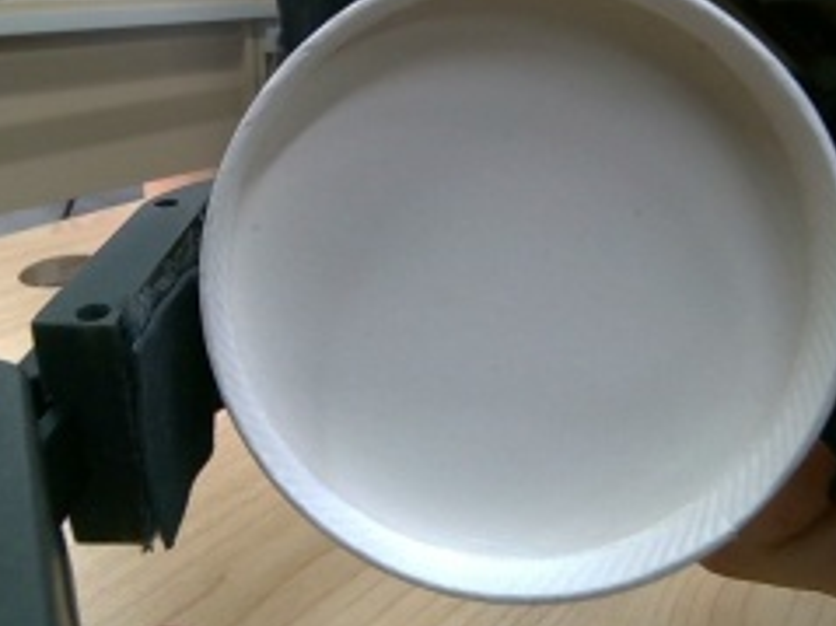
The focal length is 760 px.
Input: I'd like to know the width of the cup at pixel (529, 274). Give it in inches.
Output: About 2.7 in
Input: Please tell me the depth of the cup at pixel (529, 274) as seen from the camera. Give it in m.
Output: About 0.086 m
